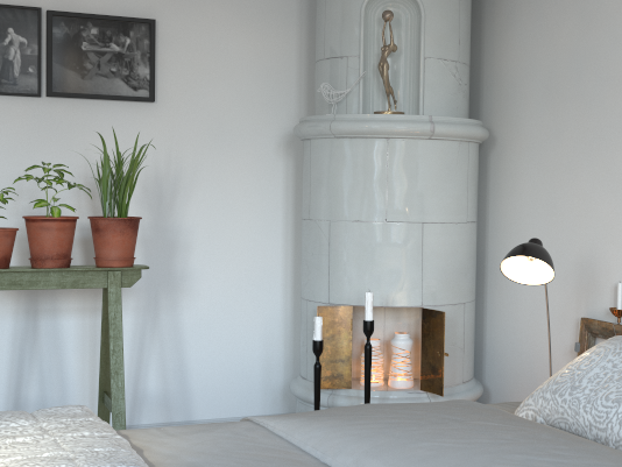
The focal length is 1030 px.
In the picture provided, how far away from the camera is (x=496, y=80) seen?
418 centimetres

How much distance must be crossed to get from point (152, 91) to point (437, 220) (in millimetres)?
1282

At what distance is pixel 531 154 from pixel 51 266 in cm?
181

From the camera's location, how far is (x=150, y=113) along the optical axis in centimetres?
426

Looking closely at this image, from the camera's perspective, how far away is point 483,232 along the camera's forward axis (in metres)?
4.28

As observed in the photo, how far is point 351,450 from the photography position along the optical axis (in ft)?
6.25

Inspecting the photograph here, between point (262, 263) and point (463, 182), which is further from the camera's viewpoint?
point (262, 263)

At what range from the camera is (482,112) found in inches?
169

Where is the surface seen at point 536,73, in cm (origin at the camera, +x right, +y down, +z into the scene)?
(86, -61, 390)

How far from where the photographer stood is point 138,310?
428 cm

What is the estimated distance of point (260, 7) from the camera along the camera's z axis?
4.39 meters

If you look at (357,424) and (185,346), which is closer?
(357,424)

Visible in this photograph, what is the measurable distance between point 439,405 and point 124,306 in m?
2.21

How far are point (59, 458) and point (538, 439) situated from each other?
2.73 feet

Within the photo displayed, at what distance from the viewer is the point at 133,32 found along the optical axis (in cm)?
420

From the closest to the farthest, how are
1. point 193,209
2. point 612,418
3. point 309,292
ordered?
1. point 612,418
2. point 309,292
3. point 193,209

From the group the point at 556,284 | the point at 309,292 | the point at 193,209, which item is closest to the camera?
the point at 556,284

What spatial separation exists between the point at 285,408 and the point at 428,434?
8.73 ft

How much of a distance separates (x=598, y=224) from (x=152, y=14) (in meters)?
1.98

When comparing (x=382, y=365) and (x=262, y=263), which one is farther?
(x=262, y=263)

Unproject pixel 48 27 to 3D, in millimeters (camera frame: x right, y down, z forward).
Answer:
(-1004, -792, 4077)

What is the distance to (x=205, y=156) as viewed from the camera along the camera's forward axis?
4342 millimetres

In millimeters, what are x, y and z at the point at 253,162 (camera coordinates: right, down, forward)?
(-241, -300, 4413)
